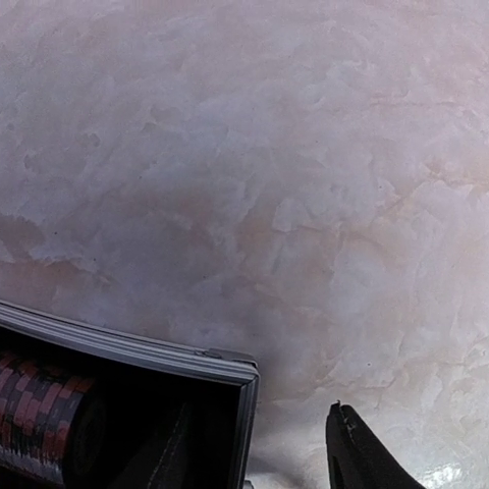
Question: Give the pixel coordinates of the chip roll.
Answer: (0,408)

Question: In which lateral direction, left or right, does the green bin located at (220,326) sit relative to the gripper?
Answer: This image doesn't seem to have a green bin in it.

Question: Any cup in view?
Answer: No.

